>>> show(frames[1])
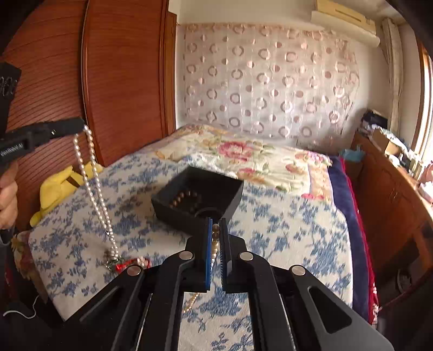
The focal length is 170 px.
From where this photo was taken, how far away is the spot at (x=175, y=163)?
The spot at (x=175, y=163) appears at a camera distance of 47.9 cm.
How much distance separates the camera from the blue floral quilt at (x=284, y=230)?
Relative to the camera, the blue floral quilt at (x=284, y=230) sits at a depth of 29.3 cm.
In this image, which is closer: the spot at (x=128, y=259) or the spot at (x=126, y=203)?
Checking the spot at (x=128, y=259) against the spot at (x=126, y=203), the one with less depth is the spot at (x=128, y=259).
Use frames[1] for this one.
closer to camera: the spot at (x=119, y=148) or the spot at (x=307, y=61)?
Measured from the camera, the closer of the spot at (x=119, y=148) and the spot at (x=307, y=61) is the spot at (x=119, y=148).
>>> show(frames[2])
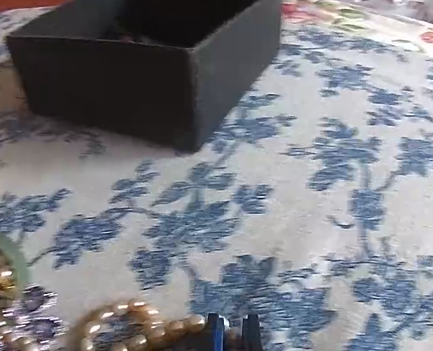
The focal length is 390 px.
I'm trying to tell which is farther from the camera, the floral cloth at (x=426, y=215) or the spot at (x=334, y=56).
Ranking the floral cloth at (x=426, y=215) and the spot at (x=334, y=56) by depth, the farther comes out as the spot at (x=334, y=56).
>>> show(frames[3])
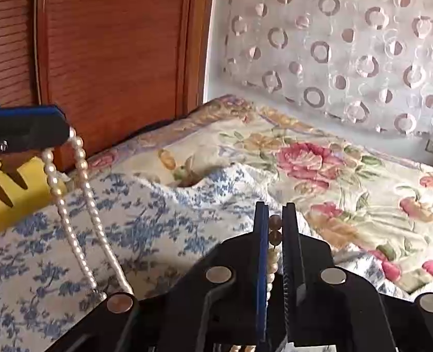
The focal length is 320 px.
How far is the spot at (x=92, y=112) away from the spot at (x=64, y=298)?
The direct distance between the spot at (x=92, y=112) and the spot at (x=64, y=298) works out to 85.9 cm.
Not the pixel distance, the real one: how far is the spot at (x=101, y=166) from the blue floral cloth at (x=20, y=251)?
The spot at (x=101, y=166) and the blue floral cloth at (x=20, y=251) are 59.5 cm apart.
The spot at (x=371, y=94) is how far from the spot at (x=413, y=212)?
In the real scene, the spot at (x=413, y=212) and the spot at (x=371, y=94) are separated by 115.4 cm, point to point.
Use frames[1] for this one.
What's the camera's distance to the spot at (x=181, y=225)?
Relative to the camera, the spot at (x=181, y=225) sits at a depth of 27.4 cm.
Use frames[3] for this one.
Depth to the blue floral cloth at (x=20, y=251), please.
As far as I can tell, the blue floral cloth at (x=20, y=251) is 40.4 cm from the camera.
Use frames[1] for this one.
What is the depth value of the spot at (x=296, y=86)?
The spot at (x=296, y=86) has a depth from the camera of 154.0 cm.
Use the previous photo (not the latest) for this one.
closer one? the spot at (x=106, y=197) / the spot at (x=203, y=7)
Weighing the spot at (x=106, y=197) against the spot at (x=203, y=7) for camera distance, the nearer is the spot at (x=106, y=197).
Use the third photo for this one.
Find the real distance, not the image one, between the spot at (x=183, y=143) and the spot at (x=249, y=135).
Measured point to point, the spot at (x=183, y=143) and the spot at (x=249, y=135) are 32.8 cm apart.
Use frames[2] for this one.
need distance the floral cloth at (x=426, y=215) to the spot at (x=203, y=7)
A string stretched from the floral cloth at (x=426, y=215) to the spot at (x=203, y=7) would measure 20.5 cm.
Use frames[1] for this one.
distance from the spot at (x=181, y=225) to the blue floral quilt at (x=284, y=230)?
The 3D distance between the spot at (x=181, y=225) and the blue floral quilt at (x=284, y=230) comes to 19.3 cm.
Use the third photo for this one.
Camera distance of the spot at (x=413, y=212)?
From where the picture was taken, the spot at (x=413, y=212) is about 94.5 cm away.
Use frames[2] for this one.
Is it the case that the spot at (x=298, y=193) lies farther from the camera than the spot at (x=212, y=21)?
no
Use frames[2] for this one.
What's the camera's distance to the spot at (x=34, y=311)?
The spot at (x=34, y=311) appears at a camera distance of 13.1 cm.
